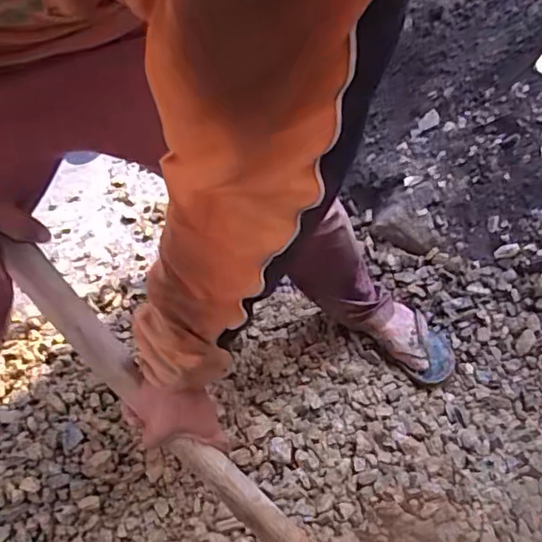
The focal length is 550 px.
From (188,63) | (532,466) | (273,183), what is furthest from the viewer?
(532,466)

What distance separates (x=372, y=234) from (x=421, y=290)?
0.593 feet

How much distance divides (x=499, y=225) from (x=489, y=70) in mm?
354

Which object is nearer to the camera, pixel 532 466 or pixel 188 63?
pixel 188 63

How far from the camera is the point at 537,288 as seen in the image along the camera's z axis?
1102 millimetres

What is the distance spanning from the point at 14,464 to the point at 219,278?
69.1 cm

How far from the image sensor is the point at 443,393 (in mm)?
997

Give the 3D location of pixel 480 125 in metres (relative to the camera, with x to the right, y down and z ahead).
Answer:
(0.446, -0.292, 1.234)

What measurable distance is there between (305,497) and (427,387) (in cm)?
35.6

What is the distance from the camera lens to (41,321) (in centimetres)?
110.8

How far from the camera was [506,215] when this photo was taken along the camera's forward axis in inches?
45.39

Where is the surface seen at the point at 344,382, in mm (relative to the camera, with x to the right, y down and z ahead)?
(137, 213, 998)

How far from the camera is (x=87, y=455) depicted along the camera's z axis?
87.6 centimetres

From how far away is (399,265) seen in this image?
1182 millimetres

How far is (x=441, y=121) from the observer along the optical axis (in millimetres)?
1265

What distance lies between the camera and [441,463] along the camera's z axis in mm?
836

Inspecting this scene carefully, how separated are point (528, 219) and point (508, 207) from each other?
0.152 ft

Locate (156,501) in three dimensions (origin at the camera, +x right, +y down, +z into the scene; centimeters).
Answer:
(-19.1, 39.0, 87.5)

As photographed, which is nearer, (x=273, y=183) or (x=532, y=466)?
(x=273, y=183)

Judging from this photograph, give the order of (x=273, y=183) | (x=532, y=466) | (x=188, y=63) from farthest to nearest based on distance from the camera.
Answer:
(x=532, y=466) > (x=273, y=183) > (x=188, y=63)

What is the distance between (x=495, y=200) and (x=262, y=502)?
86.2 cm

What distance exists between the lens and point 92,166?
1386mm
